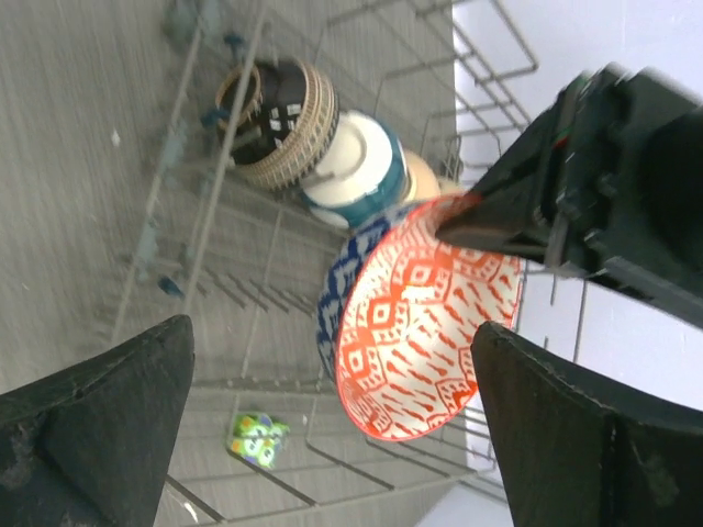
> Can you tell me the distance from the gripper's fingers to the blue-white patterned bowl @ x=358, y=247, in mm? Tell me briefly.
78 mm away.
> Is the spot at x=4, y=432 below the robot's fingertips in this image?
Yes.
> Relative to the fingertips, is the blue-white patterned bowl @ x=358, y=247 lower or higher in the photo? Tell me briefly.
The blue-white patterned bowl @ x=358, y=247 is higher in the photo.
